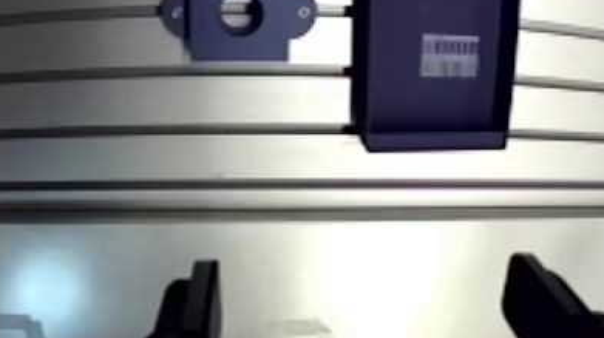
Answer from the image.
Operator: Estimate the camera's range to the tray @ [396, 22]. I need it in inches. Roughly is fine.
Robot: approx. 18 inches
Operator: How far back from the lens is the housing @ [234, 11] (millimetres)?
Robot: approx. 451 millimetres
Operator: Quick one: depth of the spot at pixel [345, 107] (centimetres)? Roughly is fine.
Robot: approx. 49 centimetres
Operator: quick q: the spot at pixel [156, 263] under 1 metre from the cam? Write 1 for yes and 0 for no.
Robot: 1
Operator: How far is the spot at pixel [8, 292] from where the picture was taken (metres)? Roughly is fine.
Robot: approx. 0.51 metres
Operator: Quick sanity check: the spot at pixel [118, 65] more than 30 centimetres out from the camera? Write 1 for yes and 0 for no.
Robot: 1
